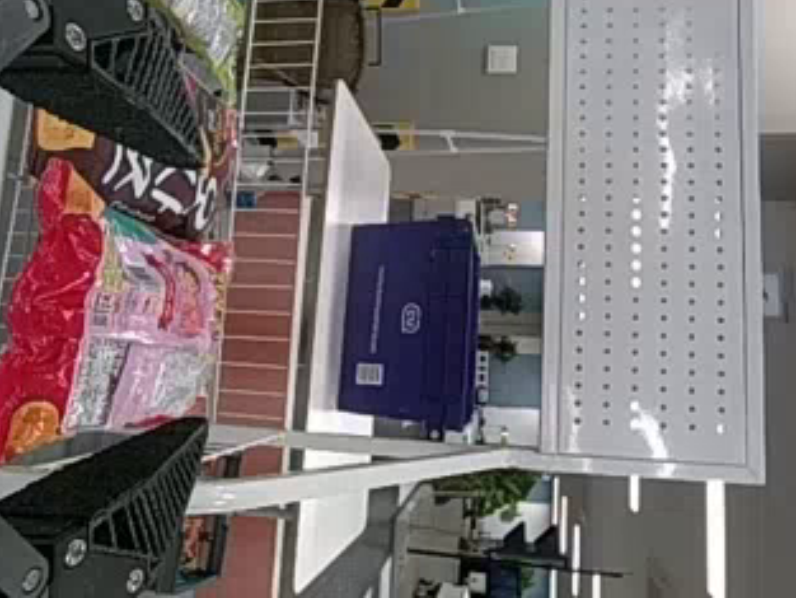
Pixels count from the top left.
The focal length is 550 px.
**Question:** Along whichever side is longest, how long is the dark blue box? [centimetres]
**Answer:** 49.8 centimetres

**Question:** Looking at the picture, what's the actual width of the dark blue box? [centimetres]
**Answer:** 33.5 centimetres

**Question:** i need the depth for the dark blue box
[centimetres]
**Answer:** 139.1 centimetres

